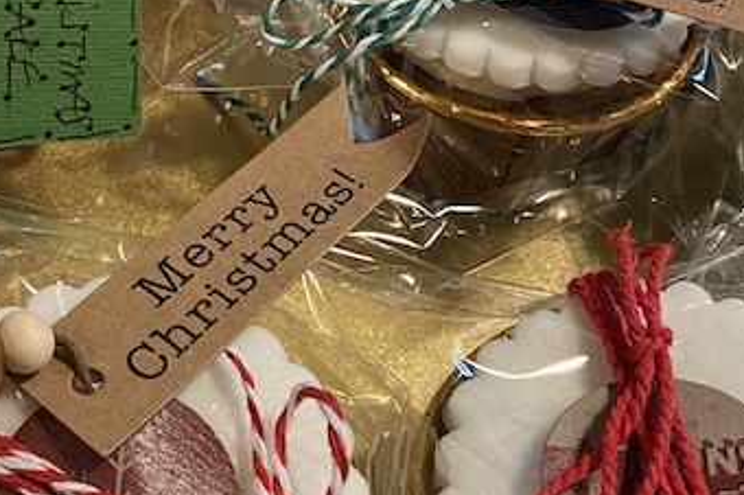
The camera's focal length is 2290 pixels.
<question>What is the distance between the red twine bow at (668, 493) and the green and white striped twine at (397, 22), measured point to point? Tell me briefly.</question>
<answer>Around 93 mm.</answer>
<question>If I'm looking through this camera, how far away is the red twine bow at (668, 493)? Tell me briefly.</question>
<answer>Maybe 313 mm.</answer>
